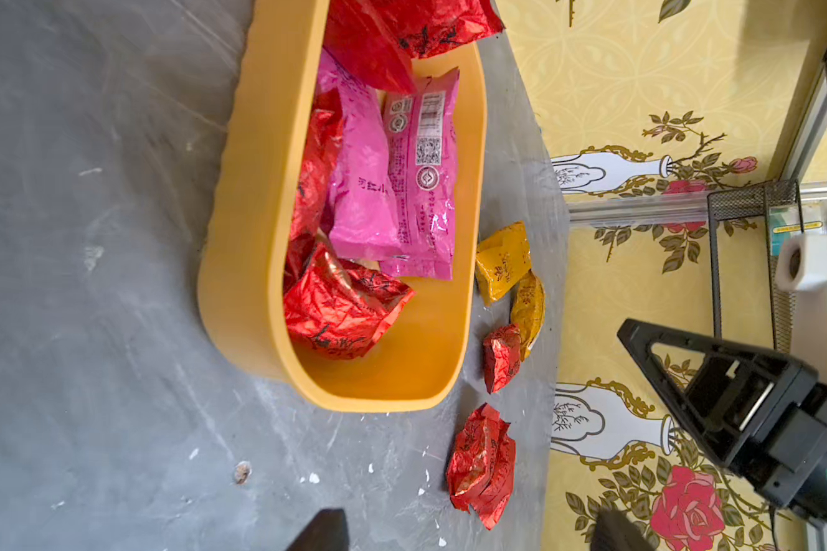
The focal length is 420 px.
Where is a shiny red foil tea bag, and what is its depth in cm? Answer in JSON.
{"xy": [342, 304], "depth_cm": 21.0}
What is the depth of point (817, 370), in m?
0.236
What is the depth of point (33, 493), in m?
0.139
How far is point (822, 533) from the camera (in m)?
0.613
